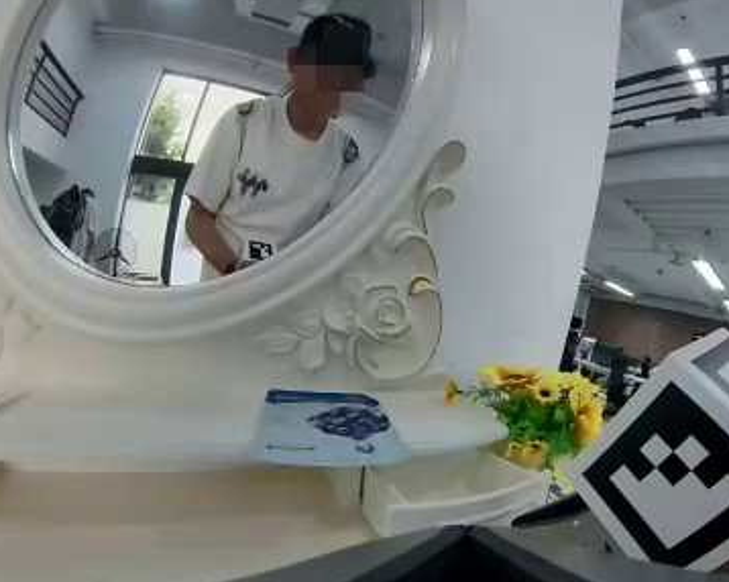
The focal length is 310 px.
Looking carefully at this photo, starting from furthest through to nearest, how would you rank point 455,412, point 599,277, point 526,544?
point 599,277 > point 455,412 > point 526,544

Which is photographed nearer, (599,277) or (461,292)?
(461,292)

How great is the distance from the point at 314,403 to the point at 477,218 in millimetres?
325

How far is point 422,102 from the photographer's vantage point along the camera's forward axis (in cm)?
35.2

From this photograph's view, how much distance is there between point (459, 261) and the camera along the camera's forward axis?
0.420 m

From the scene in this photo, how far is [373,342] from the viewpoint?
1.177ft

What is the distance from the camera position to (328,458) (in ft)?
0.661

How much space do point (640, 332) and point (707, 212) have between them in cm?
293.2

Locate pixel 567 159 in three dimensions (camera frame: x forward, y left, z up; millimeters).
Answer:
(491, -350, 269)

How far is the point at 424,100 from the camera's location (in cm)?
35.2

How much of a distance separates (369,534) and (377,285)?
0.256m

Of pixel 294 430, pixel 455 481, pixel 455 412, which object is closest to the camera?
pixel 294 430

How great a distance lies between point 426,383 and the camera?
38.7cm

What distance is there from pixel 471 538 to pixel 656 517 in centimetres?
6.5

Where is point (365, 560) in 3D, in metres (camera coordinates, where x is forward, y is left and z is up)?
(0.067, 0.005, -0.073)

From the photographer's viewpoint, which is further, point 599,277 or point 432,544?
point 599,277

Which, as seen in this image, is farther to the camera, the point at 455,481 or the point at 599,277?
the point at 599,277

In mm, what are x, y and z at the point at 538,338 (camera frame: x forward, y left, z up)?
(501, -317, -78)

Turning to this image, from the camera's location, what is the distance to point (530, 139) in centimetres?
45.0

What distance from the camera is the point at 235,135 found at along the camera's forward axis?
13.11 inches

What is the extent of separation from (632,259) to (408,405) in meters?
4.805

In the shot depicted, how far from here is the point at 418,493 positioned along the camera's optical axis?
259 mm

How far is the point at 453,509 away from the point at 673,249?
184.83 inches
